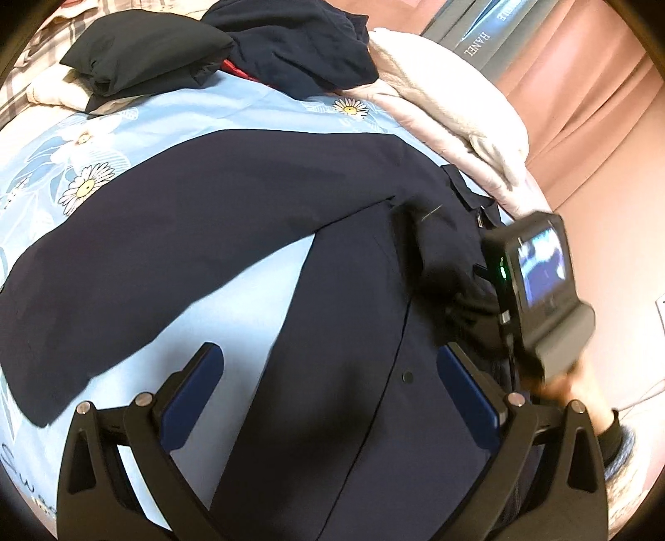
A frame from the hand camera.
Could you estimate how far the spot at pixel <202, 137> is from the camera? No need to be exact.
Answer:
0.21 meters
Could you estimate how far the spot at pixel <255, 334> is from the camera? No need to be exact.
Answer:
0.17 meters
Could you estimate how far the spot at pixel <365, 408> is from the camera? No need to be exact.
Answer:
0.16 meters
